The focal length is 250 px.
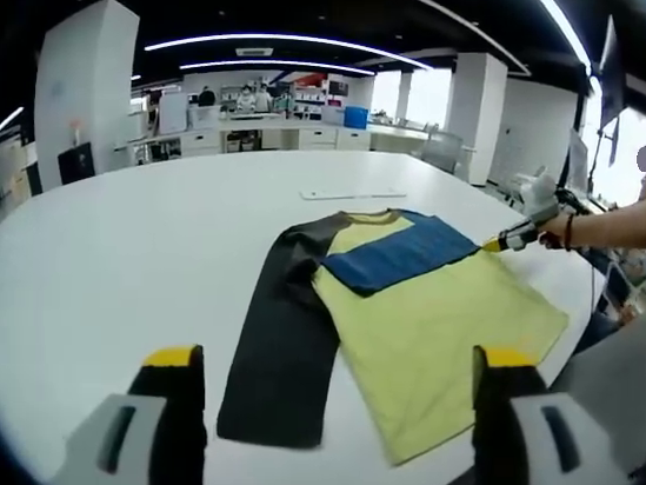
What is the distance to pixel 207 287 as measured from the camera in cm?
29.9

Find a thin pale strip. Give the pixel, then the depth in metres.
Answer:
(350, 193), 0.646 metres

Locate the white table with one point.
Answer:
[92,263]

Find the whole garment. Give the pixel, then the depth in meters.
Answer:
(423, 321), 0.274 meters

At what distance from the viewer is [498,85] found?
117.42 inches

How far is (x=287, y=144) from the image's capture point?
9.303ft

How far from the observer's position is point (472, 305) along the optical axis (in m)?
0.30

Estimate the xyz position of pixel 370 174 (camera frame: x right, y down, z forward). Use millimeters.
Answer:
(162, -236, 833)

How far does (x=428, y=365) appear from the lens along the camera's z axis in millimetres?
219

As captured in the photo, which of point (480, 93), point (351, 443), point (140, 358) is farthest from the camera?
point (480, 93)

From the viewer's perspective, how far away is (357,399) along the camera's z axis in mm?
189

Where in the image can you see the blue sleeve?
(404, 254)

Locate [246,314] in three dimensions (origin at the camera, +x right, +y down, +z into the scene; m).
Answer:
(-0.088, 0.082, 0.267)

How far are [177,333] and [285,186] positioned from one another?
50.5cm

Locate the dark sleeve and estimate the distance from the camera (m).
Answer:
(280, 357), 0.224 m

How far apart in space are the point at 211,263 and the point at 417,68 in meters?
6.80

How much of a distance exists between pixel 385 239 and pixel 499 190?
4.91 m

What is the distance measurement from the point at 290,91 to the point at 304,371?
21.192ft

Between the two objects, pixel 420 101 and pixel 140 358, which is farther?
pixel 420 101

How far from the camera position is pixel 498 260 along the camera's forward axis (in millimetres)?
403

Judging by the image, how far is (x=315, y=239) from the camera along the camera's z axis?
0.40 meters

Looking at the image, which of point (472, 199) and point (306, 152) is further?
point (306, 152)
